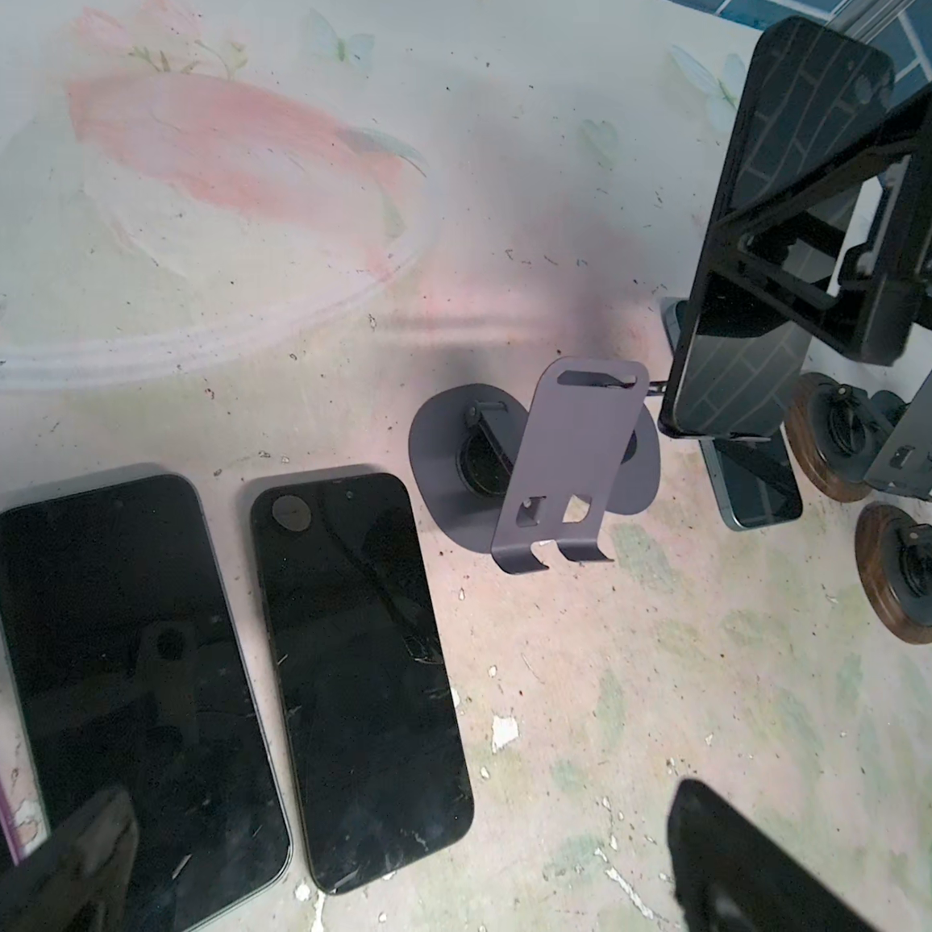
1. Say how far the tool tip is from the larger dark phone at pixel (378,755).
~13.5 cm
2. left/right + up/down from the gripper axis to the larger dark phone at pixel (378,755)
left 0.6 cm, then down 10.0 cm
